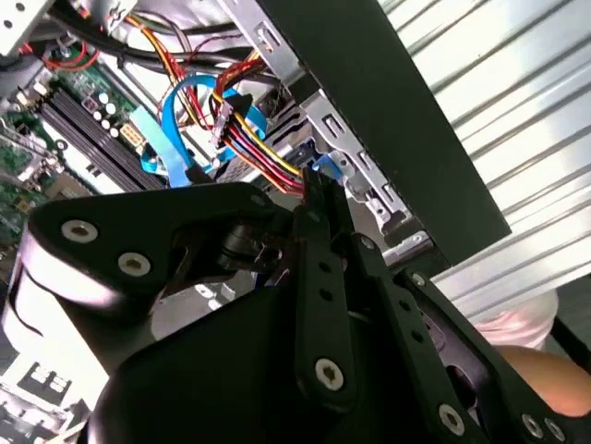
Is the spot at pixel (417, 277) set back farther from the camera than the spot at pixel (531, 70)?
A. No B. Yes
A
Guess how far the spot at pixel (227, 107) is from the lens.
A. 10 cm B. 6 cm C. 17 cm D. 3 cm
C
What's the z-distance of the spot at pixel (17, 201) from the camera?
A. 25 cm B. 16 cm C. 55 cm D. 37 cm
D
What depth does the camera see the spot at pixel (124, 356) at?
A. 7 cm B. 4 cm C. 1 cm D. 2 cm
A
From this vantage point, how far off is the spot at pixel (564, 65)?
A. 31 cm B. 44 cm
A
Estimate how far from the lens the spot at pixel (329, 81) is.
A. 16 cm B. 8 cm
A
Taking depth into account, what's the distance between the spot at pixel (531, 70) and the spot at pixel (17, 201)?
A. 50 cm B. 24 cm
A
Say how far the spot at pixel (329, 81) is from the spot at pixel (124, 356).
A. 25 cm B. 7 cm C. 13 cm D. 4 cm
C
